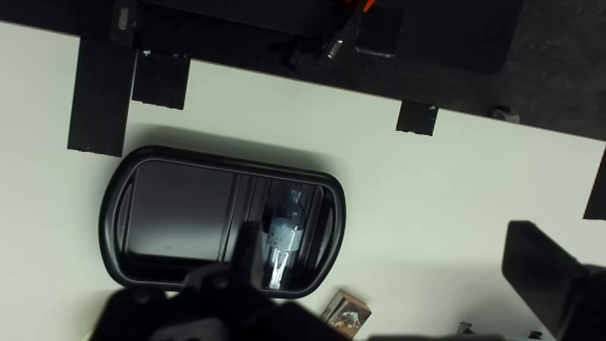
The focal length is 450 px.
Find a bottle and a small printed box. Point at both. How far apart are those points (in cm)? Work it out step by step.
Bottle: at (284, 231), depth ≈ 48.0 cm
Small printed box: at (348, 315), depth ≈ 53.6 cm
Offset in the image plane ≈ 13.0 cm
Depth offset = 53.6 − 48.0 = 5.6 cm
Total distance = √(offset in the image plane² + depth offset²) = √(13.0² + 5.6²) = 14.2 cm
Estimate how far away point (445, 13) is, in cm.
49.0
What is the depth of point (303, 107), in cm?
48.1
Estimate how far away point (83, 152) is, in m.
0.44
